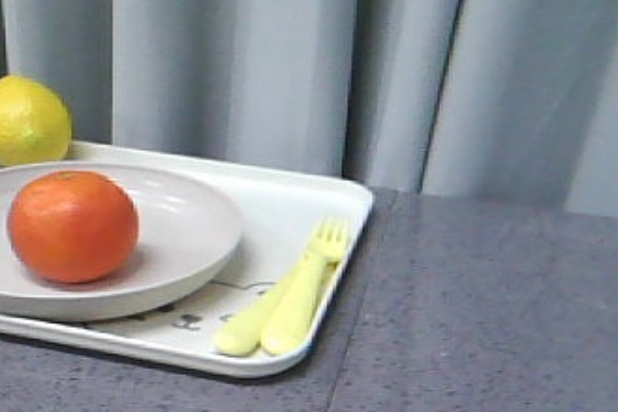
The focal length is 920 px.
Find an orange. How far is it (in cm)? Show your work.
Location: (70, 221)
Edges: (8, 226), (138, 226)
Apparent span = 138 − 8 = 130 px
True span ≈ 7.0 cm
Depth = focal length × true span ÷ apparent span = 920 × 7.0 ÷ 130 = 49.5 cm
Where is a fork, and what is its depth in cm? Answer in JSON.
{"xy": [288, 324], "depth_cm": 48.8}
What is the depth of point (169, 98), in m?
0.729
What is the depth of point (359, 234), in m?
0.624
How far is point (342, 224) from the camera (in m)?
0.608
